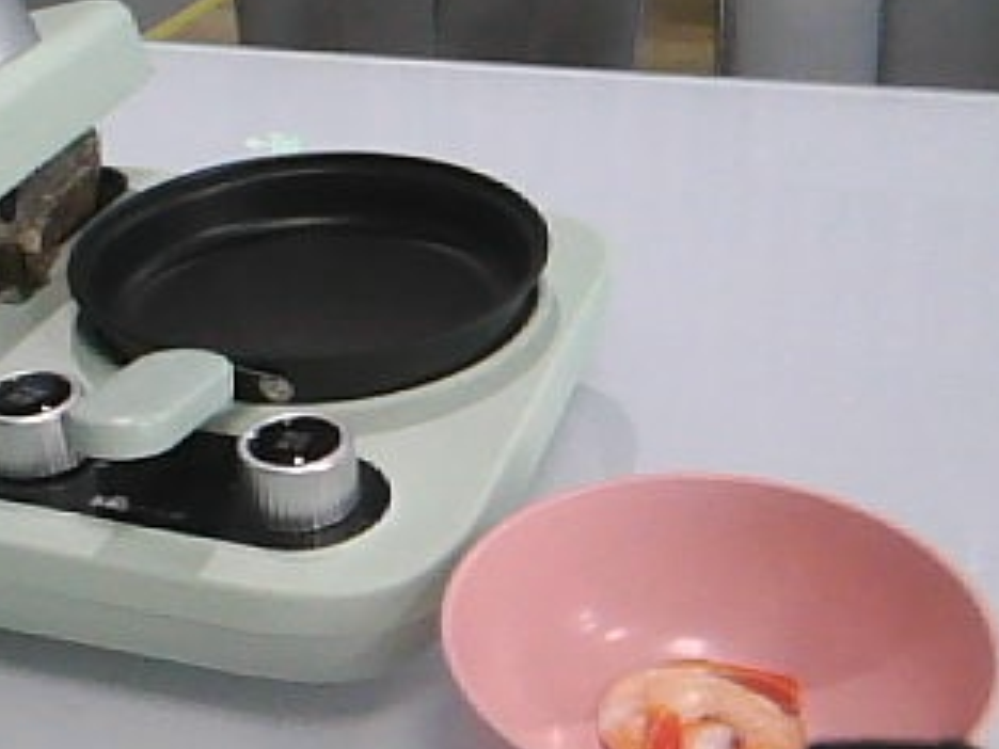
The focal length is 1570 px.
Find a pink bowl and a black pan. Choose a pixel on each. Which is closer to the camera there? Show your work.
Pink bowl: pixel (613, 577), depth ≈ 43.5 cm
Black pan: pixel (344, 273), depth ≈ 57.1 cm
Comparison: 43.5 < 57.1
Answer: pink bowl
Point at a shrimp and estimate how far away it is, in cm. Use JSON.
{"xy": [683, 721], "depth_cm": 40.7}
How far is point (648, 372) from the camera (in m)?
0.611
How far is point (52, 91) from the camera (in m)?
0.555
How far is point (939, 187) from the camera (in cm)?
74.7
